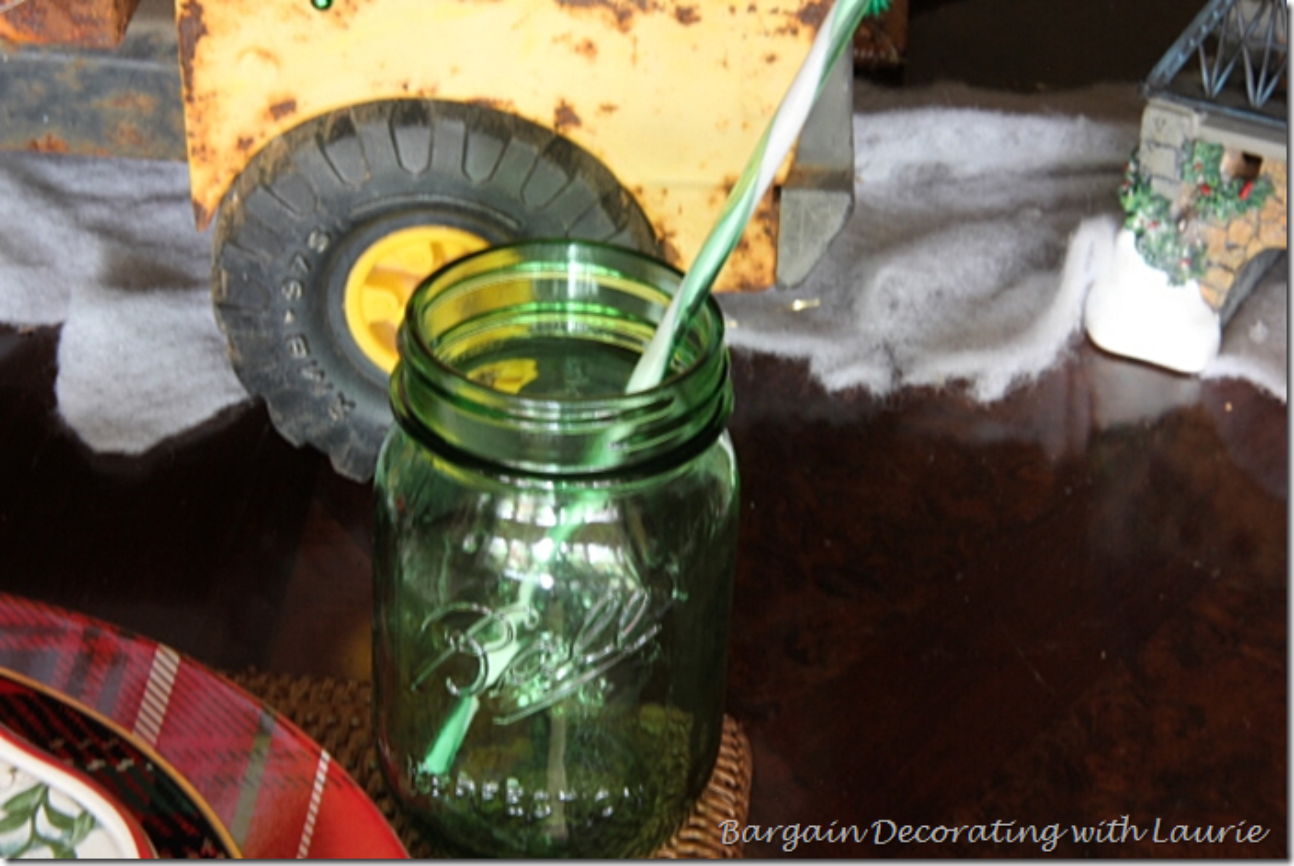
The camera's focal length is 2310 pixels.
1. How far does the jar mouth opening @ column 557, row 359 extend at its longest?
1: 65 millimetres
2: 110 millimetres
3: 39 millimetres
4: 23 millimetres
1: 65 millimetres
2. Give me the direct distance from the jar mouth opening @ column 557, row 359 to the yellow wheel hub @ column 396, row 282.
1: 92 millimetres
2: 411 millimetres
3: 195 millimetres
3: 195 millimetres
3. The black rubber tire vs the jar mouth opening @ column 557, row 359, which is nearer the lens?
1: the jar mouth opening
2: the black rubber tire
1: the jar mouth opening
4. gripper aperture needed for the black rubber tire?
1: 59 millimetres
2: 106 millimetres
2: 106 millimetres
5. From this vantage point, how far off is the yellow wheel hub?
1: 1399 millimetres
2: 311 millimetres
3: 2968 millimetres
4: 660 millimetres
4: 660 millimetres
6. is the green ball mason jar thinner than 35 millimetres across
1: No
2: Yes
1: No
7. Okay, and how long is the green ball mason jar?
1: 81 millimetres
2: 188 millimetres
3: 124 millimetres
3: 124 millimetres
